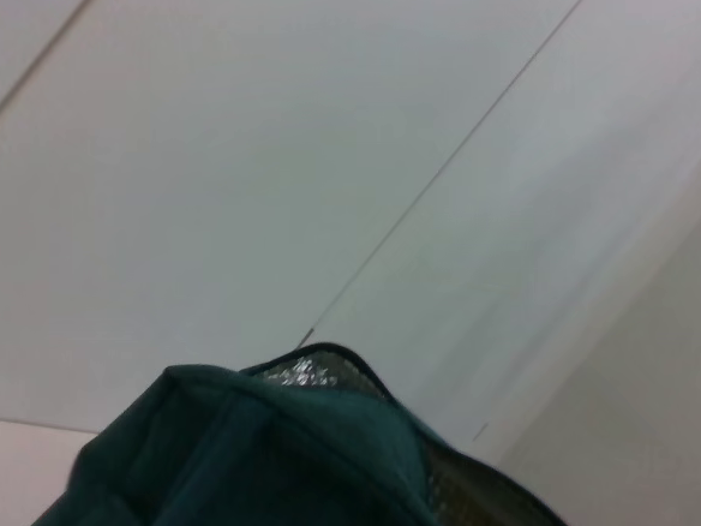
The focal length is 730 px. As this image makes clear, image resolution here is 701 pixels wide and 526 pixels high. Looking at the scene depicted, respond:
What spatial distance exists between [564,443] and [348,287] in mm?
1188

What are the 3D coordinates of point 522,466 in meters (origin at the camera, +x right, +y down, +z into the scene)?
(0.402, 0.476, 1.714)

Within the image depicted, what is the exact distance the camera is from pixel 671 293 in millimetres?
1708

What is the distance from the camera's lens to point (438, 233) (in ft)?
2.499

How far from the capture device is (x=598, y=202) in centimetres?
106.9

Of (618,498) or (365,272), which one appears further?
(618,498)

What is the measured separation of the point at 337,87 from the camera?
1.695 ft

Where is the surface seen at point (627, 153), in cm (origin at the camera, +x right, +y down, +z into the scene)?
(38.6, -15.3, 102.9)

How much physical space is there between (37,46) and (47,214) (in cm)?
9.8

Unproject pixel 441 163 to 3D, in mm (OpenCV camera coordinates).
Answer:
(84, -93, 682)

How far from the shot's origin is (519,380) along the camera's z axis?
1368 millimetres

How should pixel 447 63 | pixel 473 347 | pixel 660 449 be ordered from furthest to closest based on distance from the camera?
pixel 660 449
pixel 473 347
pixel 447 63

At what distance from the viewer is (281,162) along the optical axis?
20.50 inches

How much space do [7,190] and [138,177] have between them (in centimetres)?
7.7

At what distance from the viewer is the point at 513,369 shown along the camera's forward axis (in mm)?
1294

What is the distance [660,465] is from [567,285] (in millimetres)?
668

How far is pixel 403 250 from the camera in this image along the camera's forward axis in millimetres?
729

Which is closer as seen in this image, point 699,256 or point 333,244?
point 333,244

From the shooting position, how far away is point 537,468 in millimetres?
1703

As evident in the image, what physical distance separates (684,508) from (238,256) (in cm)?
142.9

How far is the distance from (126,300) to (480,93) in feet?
1.184

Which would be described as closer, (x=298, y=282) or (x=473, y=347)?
(x=298, y=282)

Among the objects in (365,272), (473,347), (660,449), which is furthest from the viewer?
(660,449)
